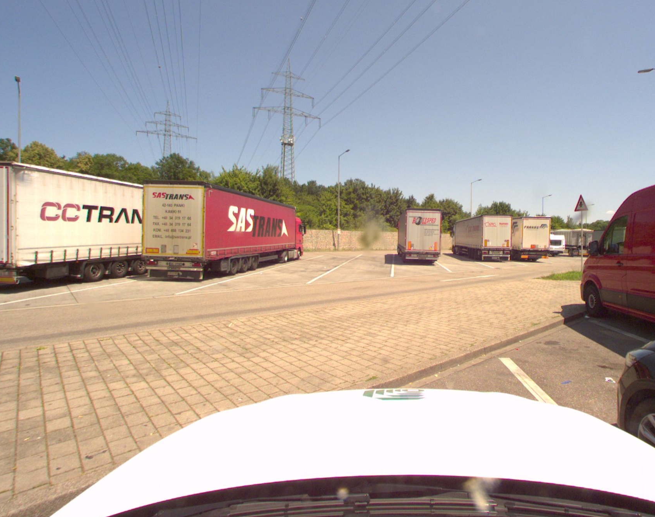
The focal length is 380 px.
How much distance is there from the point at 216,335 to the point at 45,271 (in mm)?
11271

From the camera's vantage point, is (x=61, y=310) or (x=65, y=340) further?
(x=61, y=310)

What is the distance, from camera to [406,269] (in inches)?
891

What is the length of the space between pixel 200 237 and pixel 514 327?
12.7 m

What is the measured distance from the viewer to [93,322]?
841 centimetres

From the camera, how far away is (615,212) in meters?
6.41

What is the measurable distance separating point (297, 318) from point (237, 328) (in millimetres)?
1241

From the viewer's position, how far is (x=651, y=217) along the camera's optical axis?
527 centimetres

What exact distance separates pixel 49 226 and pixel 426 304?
13.0 meters

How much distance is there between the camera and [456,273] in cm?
2043

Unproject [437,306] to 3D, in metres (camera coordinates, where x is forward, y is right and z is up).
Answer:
(8.27, 2.53, -1.08)

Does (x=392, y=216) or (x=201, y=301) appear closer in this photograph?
(x=201, y=301)

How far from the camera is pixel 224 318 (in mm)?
8281

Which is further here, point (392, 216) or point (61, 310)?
point (392, 216)

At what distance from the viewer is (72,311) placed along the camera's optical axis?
10.4 m

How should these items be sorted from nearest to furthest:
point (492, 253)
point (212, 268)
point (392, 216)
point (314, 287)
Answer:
point (314, 287) → point (212, 268) → point (492, 253) → point (392, 216)

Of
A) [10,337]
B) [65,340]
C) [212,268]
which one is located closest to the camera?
[65,340]

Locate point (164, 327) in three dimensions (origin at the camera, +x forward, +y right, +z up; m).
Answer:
(6.96, -2.67, -1.14)

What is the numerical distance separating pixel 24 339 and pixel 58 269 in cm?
911

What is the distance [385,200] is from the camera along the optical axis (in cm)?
5900

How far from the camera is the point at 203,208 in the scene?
15889 mm

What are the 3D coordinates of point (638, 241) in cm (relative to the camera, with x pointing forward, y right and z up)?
(559, 526, 27)

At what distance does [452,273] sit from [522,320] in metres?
13.2
